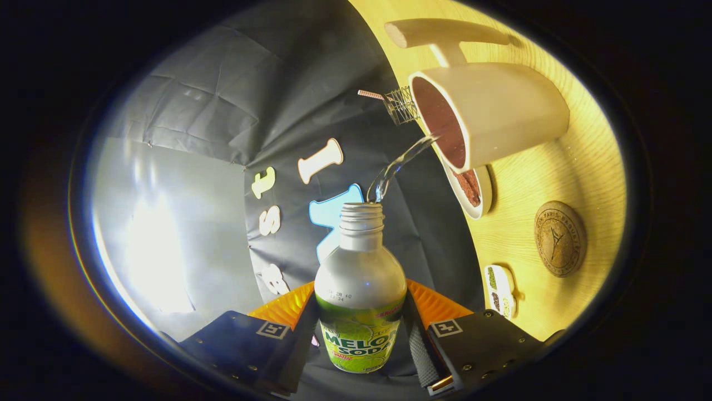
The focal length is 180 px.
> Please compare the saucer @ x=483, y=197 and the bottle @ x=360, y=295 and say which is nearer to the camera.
bottle
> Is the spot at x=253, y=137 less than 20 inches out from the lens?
Nope.
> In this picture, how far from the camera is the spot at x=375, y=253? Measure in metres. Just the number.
0.109
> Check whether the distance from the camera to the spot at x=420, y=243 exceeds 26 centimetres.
Yep.
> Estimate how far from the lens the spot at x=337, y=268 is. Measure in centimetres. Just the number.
10.4
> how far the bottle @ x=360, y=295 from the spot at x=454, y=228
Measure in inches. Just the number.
21.1
